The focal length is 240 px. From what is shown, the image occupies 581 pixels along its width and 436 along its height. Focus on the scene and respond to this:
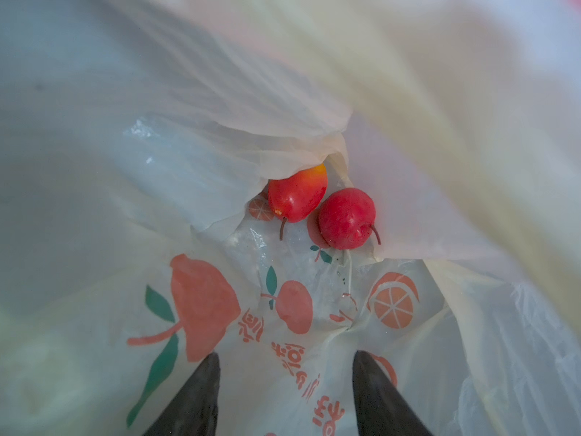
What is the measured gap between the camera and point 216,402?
0.089m

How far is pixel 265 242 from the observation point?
22.8 cm

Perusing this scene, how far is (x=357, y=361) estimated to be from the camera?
0.297 feet

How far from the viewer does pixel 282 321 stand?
0.718 feet

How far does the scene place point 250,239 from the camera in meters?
0.220

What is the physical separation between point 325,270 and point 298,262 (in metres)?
0.037

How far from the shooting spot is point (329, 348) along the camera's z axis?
23.6cm

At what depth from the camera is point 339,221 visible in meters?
0.278

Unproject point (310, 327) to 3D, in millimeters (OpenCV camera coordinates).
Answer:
(19, 98, 234)

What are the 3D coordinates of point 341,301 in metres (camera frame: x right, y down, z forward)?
(0.055, 0.085, 0.266)

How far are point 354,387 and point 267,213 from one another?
0.167 m

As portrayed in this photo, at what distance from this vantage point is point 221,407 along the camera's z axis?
6.55 inches

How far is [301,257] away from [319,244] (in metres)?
0.029

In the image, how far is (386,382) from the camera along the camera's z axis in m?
0.076

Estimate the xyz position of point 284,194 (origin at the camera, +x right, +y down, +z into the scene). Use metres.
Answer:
(-0.007, -0.021, 0.246)
